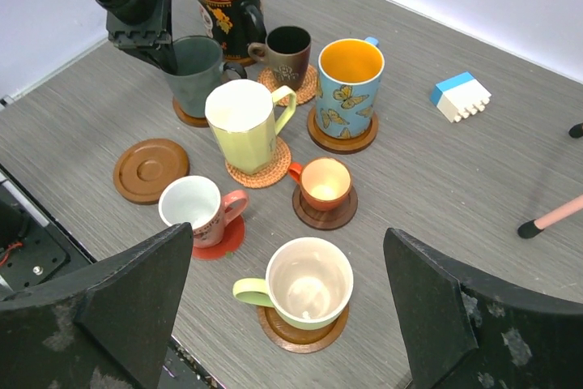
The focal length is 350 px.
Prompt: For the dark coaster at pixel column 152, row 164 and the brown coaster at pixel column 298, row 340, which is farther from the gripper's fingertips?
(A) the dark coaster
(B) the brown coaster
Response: A

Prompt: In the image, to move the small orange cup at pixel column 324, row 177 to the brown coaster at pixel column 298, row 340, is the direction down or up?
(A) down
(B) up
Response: A

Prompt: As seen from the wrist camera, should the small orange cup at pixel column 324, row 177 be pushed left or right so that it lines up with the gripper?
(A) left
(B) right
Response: A

